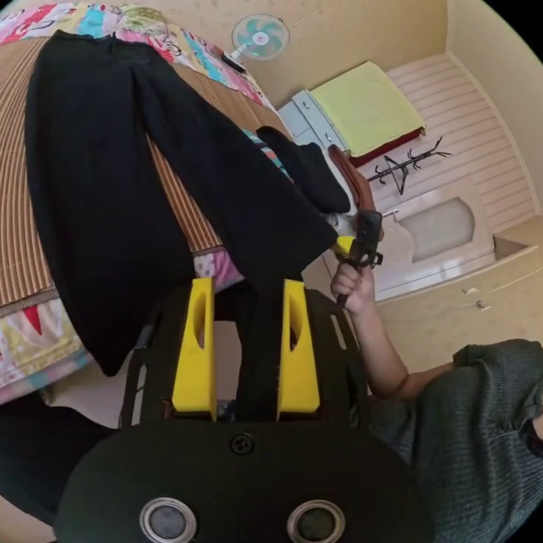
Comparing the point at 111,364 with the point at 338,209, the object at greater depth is the point at 338,209.
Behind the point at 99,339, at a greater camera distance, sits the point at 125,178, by 2.2 inches.
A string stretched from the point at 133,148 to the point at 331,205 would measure 25.5 inches.
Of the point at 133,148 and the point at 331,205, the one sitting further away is the point at 331,205.
